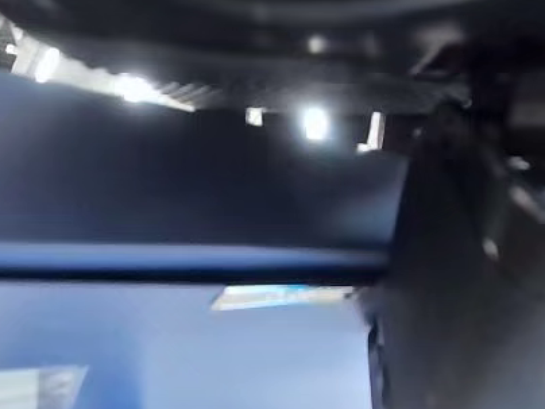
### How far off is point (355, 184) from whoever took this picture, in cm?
Approximately 8.9cm.

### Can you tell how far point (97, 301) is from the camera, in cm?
Maybe 8.4cm.

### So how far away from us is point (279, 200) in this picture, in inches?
3.3in or so.

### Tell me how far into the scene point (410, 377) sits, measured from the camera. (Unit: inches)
Looks like 2.5in.

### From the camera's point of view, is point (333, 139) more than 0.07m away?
Yep.

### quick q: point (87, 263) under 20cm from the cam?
Yep.

